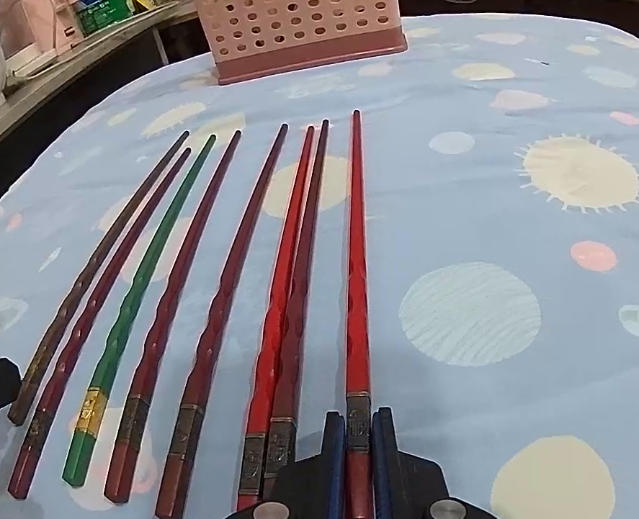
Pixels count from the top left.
depth check: the counter near (611,337) vs the green chopstick near (143,280), which is farther
Tell me briefly. Answer: It would be the green chopstick.
I wonder if the surface at (496,14) is further away from the camera than the bright red chopstick near (356,265). True or false? Answer: True
Let me know the depth of the surface at (25,502). Tell me briefly. Answer: Approximately 5.0 inches.
Estimate the distance between the camera and the surface at (551,187). Tell me briefly. Answer: The depth is 7.4 inches.
